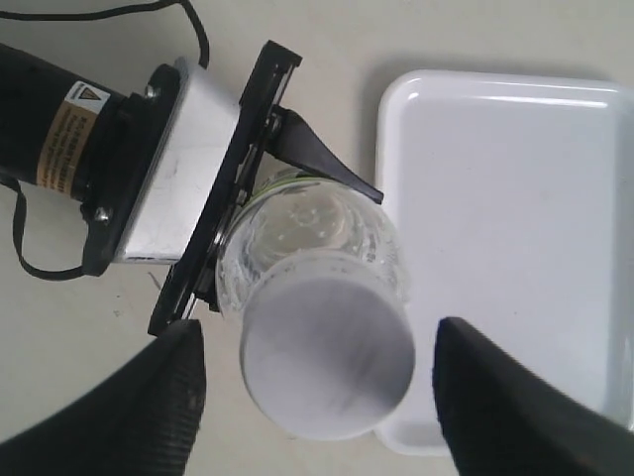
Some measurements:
Q: Is pixel (590, 315) at less than 70 cm from the camera? Return a boolean.
A: True
Q: If I drew a straight line from the white bottle cap seen at (327, 365) to pixel (538, 285), how long would it be? Round it.
A: 30 cm.
Q: Could you check which is nearer to the camera, the white bottle cap seen at (327, 365) or pixel (363, 84)?
A: The white bottle cap seen at (327, 365).
Q: Need to know if pixel (44, 83) is further from the camera than pixel (111, 226). Return a boolean.
A: True
Q: Between pixel (52, 98) and pixel (538, 285), which is at greater depth?
A: Pixel (538, 285).
Q: What's the range from the camera to pixel (340, 69)? Round it.
A: 34 cm.
